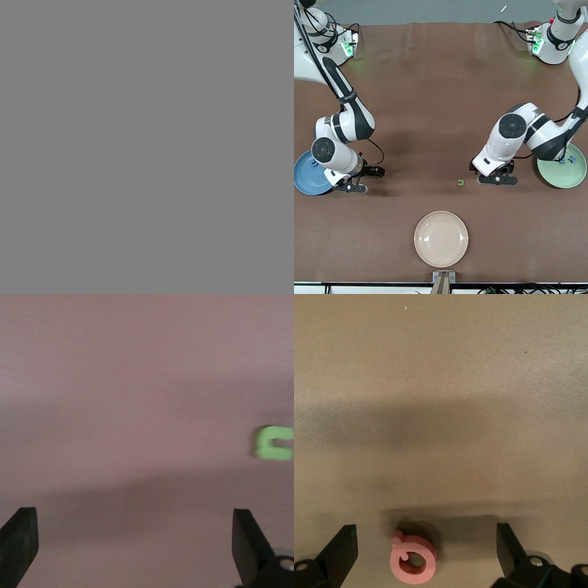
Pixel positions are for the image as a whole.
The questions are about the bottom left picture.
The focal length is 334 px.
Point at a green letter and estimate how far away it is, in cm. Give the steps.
Location: (264, 443)
Edge pixels: (274, 459), (277, 425)
Apparent span = sqrt((277 - 274)^2 + (459 - 425)^2) = 34 px
Physical span ≈ 2.3 cm
Depth = focal length * physical span / apparent span = 334 * 2.3 / 34 = 22.6 cm
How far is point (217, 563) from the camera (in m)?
0.241
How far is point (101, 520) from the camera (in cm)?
23.7
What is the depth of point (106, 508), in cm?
23.7
